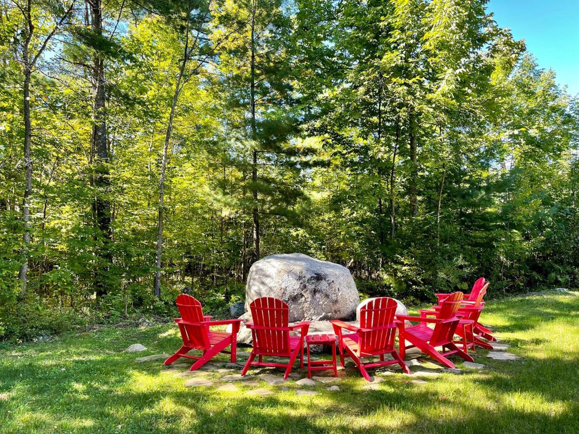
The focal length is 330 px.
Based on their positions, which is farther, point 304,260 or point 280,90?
point 280,90

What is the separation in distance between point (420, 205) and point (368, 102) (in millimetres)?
3904

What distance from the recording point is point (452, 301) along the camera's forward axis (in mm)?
4230

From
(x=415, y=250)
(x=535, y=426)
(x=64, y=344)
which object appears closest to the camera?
(x=535, y=426)

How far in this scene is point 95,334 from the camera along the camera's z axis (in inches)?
245

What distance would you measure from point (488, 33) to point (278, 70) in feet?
23.0

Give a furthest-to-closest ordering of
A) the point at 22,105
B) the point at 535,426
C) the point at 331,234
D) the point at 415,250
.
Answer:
the point at 331,234 → the point at 415,250 → the point at 22,105 → the point at 535,426

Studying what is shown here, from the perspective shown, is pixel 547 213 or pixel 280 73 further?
pixel 547 213

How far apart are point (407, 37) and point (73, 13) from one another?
8.79 metres

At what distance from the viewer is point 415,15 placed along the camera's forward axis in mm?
9906

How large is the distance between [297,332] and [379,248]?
16.9ft

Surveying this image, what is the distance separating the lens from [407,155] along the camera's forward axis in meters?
11.1

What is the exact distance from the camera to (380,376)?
380cm

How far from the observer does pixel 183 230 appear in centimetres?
1091

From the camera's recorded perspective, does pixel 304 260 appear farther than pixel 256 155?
No

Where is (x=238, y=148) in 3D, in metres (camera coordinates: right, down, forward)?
(-1.48, -1.98, 9.64)

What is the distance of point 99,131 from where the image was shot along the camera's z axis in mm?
9688

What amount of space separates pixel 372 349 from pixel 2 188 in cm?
859

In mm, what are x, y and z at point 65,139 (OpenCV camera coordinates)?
(-5770, -2010, 8625)

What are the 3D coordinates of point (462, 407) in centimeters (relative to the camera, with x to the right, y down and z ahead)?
(143, 158, 277)

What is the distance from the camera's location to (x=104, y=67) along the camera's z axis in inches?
374

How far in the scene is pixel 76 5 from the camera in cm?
789

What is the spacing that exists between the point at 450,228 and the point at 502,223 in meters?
3.51
